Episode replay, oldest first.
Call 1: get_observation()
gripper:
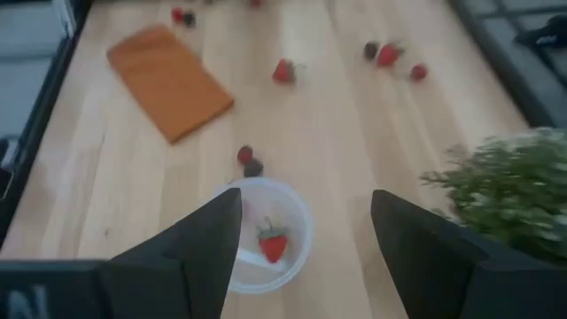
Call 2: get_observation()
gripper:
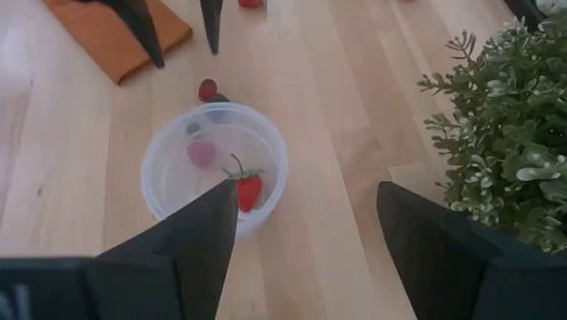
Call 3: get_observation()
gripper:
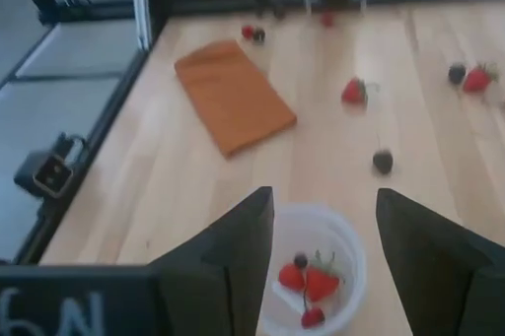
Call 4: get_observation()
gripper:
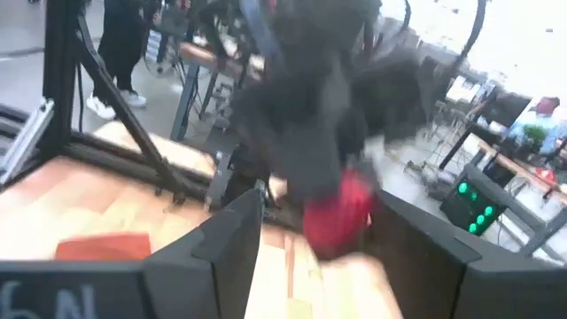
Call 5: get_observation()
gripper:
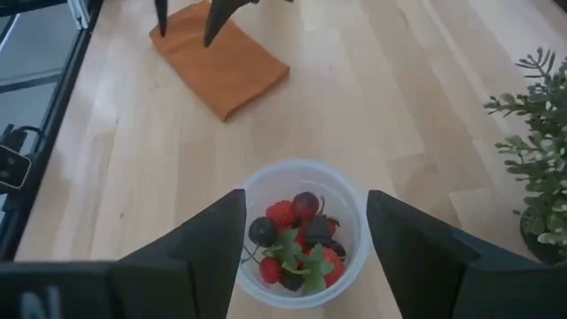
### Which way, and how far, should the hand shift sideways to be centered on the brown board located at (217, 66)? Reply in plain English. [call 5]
Roughly 106 millimetres left for the brown board located at (217, 66).

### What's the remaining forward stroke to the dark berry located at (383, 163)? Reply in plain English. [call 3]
Around 262 millimetres forward.

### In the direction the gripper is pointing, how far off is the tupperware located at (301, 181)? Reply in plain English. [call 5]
Roughly 118 millimetres ahead of the tips.

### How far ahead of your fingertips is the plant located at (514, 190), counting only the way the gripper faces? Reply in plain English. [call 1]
About 71 millimetres, forward only.

